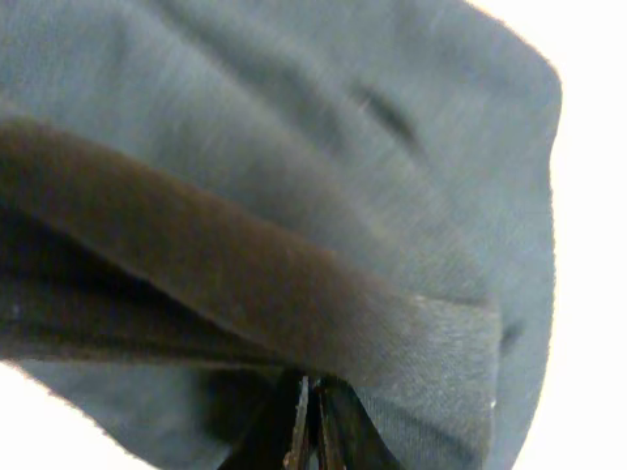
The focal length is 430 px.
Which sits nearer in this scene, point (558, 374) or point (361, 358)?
point (361, 358)

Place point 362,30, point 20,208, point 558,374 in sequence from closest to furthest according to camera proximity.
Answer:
1. point 20,208
2. point 362,30
3. point 558,374

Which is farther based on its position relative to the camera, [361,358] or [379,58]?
[379,58]

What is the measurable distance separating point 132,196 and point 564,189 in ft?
0.65

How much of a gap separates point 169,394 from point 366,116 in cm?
12.0

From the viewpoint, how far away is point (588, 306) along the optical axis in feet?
0.71

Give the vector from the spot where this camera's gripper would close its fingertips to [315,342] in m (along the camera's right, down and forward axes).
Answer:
(0.001, -0.003, 0.031)

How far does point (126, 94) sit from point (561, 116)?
0.653ft

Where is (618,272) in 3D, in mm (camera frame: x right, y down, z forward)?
(162, 20, 224)

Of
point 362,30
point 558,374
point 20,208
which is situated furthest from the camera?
point 558,374

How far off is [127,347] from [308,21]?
13.0cm

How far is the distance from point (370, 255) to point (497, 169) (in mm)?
74

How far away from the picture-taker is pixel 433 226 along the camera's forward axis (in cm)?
16.1

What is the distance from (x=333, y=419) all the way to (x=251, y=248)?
74mm

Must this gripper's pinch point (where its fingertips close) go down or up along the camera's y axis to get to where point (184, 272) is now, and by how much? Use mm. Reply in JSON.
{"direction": "up", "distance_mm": 23}

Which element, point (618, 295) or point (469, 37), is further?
point (618, 295)

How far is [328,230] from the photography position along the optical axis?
0.478 feet

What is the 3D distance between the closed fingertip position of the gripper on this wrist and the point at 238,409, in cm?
6.0

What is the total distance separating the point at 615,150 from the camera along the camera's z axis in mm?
224

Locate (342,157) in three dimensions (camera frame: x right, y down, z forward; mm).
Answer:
(11, -28, 152)

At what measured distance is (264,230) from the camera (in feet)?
0.45

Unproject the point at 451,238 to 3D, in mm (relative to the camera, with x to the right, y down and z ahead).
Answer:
(53, 1, 163)

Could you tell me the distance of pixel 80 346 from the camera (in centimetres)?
12.4

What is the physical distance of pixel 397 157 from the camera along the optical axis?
161 millimetres

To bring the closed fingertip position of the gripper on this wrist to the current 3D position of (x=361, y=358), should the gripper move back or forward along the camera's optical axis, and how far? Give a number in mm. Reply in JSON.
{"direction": "forward", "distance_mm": 32}

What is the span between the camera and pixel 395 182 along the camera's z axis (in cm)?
15.8

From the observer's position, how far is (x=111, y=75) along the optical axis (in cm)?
14.0
